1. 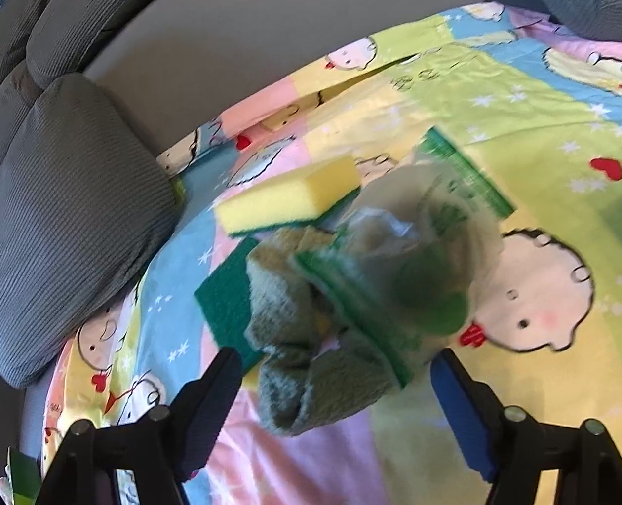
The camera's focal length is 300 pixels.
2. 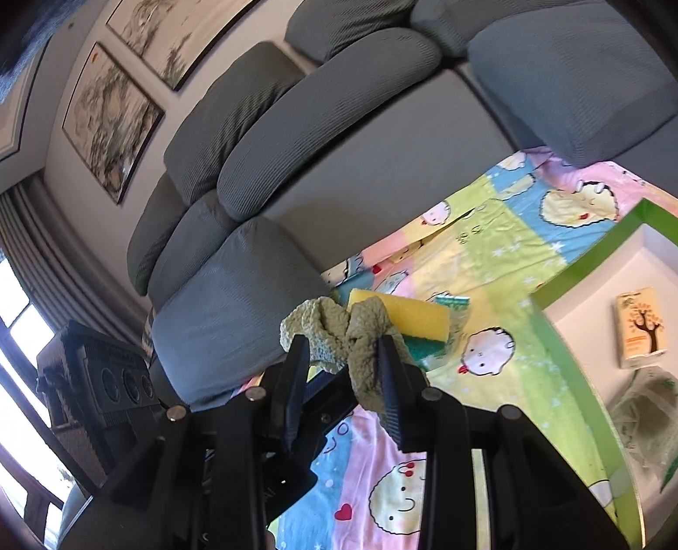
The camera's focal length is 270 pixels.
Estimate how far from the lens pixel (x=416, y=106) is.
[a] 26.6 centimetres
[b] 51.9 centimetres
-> b
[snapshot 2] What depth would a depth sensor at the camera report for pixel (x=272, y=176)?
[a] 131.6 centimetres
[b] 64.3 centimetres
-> b
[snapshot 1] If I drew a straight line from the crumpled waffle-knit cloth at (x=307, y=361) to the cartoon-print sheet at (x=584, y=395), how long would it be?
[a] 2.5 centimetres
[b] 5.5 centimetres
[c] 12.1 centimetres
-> c
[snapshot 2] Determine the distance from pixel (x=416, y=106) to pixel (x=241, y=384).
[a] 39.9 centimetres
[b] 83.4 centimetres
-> b
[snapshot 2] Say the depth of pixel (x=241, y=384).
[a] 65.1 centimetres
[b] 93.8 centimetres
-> a
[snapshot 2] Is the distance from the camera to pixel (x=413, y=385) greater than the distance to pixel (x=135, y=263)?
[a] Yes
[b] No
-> b
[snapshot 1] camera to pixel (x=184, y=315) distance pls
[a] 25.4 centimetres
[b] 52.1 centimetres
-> a
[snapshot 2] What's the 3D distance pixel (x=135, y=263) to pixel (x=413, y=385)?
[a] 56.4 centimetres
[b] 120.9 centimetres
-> b
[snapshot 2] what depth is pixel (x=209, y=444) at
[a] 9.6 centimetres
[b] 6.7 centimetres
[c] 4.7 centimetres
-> b
